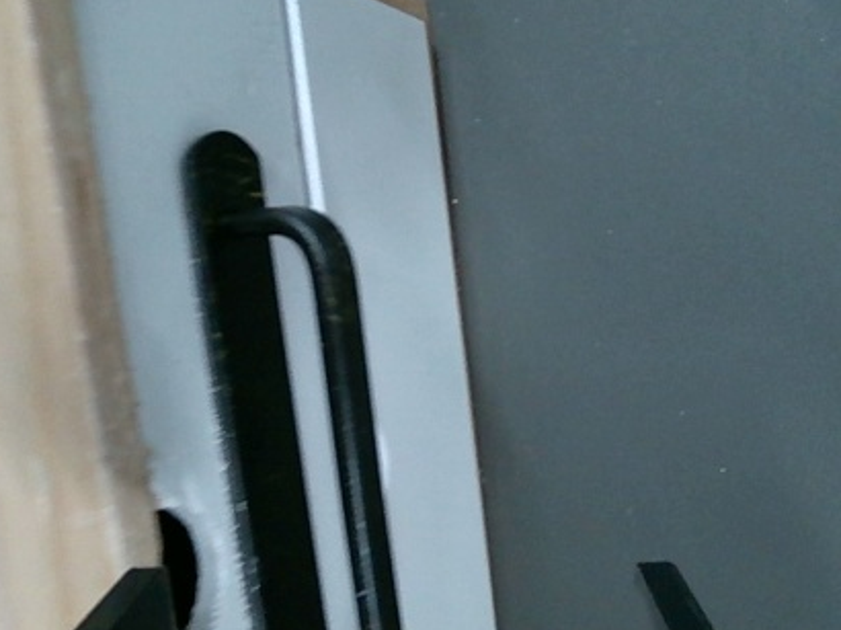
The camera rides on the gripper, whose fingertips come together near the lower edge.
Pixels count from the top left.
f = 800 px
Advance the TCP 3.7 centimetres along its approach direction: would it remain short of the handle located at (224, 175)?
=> yes
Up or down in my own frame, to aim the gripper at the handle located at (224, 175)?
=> In the gripper frame, the vertical direction toward the handle located at (224, 175) is up.
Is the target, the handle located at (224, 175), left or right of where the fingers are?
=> Aligning the TCP with the handle located at (224, 175) requires a shift to the left.
